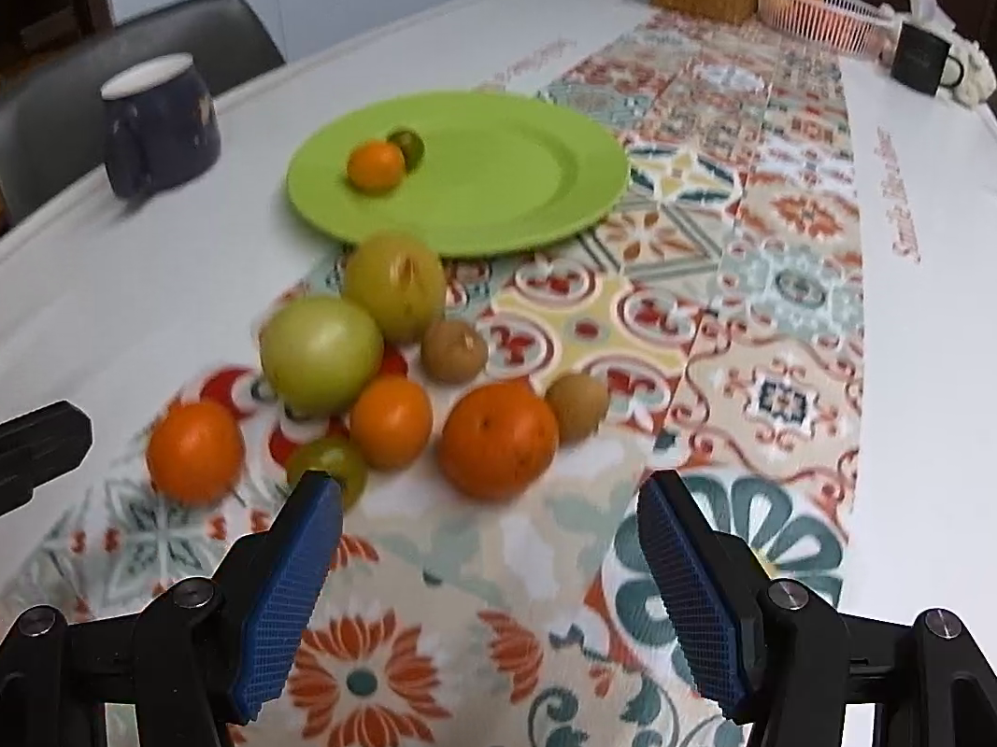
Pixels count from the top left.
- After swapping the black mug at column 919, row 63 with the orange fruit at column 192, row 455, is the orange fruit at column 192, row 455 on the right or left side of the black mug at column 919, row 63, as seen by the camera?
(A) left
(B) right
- B
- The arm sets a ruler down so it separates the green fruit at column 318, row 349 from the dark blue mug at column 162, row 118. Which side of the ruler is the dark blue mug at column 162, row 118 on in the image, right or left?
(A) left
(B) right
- A
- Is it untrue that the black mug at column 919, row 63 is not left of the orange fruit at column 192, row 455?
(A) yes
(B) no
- B
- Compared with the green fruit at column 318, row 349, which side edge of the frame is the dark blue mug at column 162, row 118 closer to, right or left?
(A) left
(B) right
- A
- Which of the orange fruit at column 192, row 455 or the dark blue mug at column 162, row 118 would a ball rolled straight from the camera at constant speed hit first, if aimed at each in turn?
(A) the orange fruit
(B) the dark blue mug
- A
